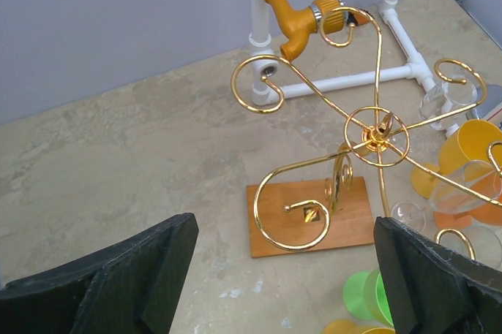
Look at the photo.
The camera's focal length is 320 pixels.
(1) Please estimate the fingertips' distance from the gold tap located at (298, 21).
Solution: ~24.5 cm.
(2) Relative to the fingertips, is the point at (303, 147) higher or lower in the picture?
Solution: Higher.
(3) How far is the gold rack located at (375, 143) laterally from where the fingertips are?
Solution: 7.1 cm to the right.
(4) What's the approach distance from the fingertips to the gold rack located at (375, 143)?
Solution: ~10.3 cm.
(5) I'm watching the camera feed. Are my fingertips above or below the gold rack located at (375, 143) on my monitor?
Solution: Below.
